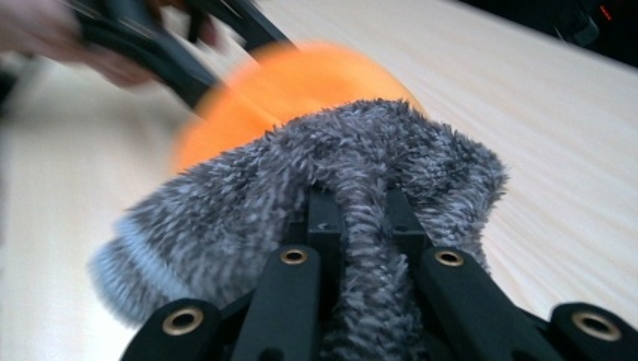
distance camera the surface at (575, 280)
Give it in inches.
approximately 7.5 in
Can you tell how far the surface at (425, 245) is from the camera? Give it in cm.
approximately 7.7 cm
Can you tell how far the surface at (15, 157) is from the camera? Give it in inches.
approximately 10.1 in
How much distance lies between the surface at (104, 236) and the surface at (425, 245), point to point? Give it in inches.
approximately 8.2 in
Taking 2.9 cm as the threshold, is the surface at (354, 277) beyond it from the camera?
yes
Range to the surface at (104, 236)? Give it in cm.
approximately 20.7 cm
